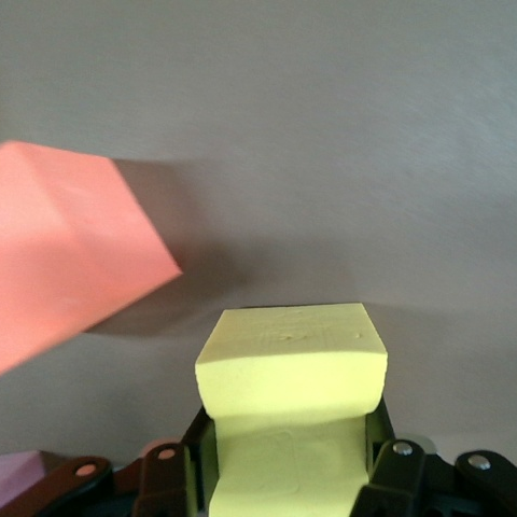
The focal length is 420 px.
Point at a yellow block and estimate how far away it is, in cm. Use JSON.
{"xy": [290, 377], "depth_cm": 13.0}
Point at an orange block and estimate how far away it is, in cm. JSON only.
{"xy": [69, 250], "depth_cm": 13.6}
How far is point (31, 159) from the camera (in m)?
0.137
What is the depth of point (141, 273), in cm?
17.3
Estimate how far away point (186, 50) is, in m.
0.182
